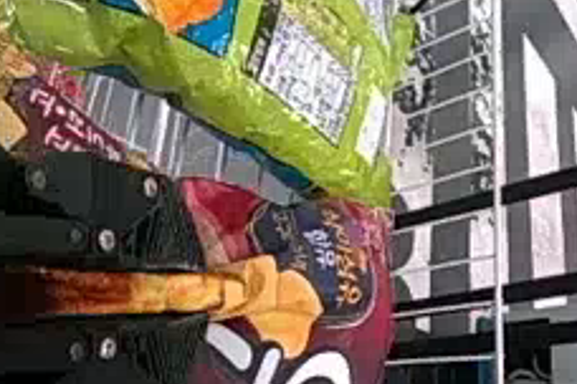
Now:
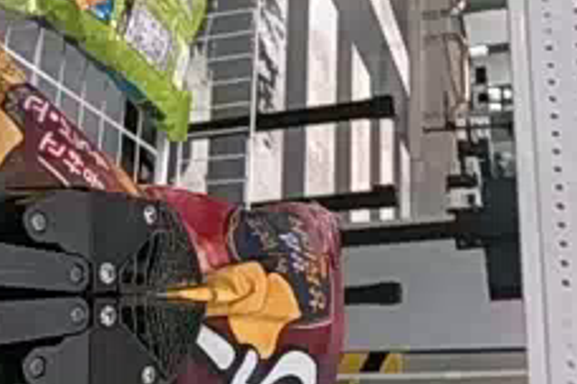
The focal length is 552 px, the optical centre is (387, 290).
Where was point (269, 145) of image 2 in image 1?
[493, 223]
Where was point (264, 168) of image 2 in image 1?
[489, 248]
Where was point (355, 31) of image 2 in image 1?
[575, 96]
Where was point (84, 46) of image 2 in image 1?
[193, 108]
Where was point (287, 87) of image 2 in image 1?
[507, 160]
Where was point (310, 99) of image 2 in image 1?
[531, 170]
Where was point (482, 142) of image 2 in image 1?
out of view
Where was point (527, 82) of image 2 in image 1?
out of view
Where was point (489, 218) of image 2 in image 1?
out of view
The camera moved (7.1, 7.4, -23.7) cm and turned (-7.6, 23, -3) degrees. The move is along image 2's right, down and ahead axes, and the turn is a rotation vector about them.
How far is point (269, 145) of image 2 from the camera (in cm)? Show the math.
Same point in image 1: (493, 223)
Lens distortion: small
Without the rotation = (493, 223) rotated by (7.6, -23, 3) degrees = (273, 146)
Parallax in x = 273 - 269 = 4 px, too small to triangulate
Depth by eye: about 285.1 cm
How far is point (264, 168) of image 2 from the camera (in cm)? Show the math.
Same point in image 1: (489, 248)
Lens distortion: small
Without the rotation = (489, 248) rotated by (7.6, -23, 3) degrees = (268, 171)
Parallax in x = 268 - 264 = 4 px, too small to triangulate
Depth by eye: about 279.4 cm
